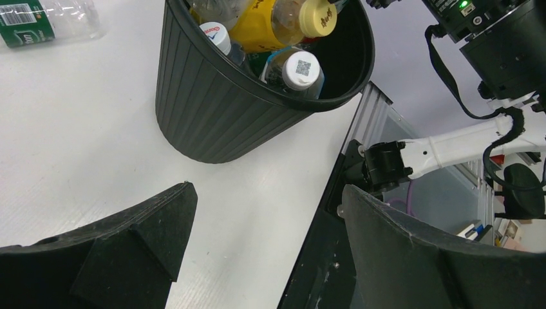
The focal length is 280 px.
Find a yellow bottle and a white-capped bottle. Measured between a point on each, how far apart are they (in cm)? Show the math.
Yellow bottle: pixel (275, 22), depth ≈ 25.9 cm
White-capped bottle: pixel (292, 73), depth ≈ 23.5 cm
Gap in the image plane ≈ 5.7 cm
Depth gap = 25.9 - 23.5 = 2.4 cm
Straight-line distance = sqrt(gap in the image plane^2 + depth gap^2) = sqrt(5.7^2 + 2.4^2) = 6.2 cm
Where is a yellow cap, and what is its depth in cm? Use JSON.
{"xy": [317, 20], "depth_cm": 23.2}
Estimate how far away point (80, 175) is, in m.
0.38
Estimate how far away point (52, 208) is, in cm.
35.1
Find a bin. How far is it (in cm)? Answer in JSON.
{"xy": [222, 112], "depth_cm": 28.5}
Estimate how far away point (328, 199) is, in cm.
56.8
